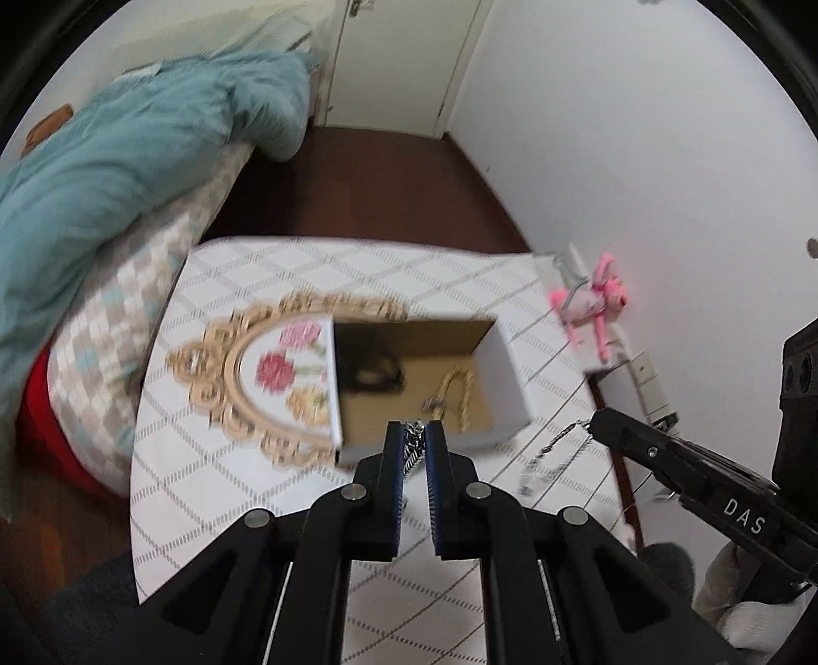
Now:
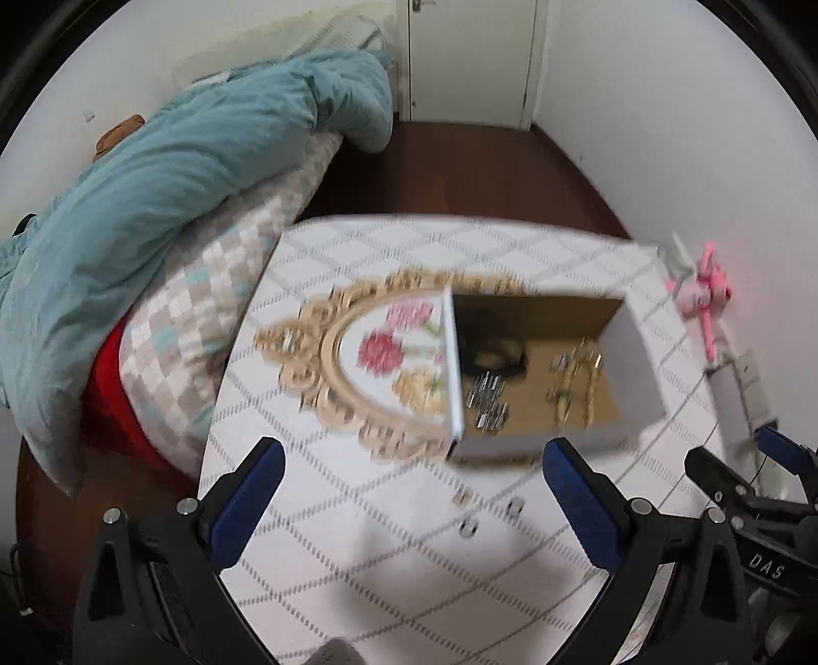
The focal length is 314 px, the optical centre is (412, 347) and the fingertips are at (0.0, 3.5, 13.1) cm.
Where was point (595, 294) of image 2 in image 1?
[468, 315]
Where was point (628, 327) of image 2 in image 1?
[497, 345]
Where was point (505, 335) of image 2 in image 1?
[383, 355]
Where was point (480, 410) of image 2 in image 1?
[362, 421]
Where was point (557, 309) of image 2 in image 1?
[429, 332]
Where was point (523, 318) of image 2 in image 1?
[398, 340]
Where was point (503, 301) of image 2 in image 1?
[378, 326]
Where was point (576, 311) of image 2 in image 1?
[448, 332]
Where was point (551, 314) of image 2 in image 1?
[424, 336]
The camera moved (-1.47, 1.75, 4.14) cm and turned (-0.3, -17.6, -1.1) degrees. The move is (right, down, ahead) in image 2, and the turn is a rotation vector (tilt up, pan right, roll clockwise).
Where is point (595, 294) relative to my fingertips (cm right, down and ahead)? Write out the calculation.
Same point in image 1: (468, 315)
Lens distortion: too large to triangulate
Estimated depth: about 24.2 cm
Right of the camera: about 16.3 cm
Down from the camera: about -4.7 cm
From the fingertips = (right, down, depth) - fingertips = (16.3, -4.7, 24.2) - (0.0, 3.5, 13.1) = (16.3, -8.2, 11.1) cm
Between the fingers? no
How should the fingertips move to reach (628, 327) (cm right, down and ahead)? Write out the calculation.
Same point in image 1: (497, 345)
Lens distortion: too large to triangulate
Estimated depth: about 24.0 cm
Right of the camera: about 20.0 cm
Down from the camera: about -1.9 cm
From the fingertips = (right, down, depth) - fingertips = (20.0, -1.9, 24.0) - (0.0, 3.5, 13.1) = (20.0, -5.4, 10.9) cm
Between the fingers? no
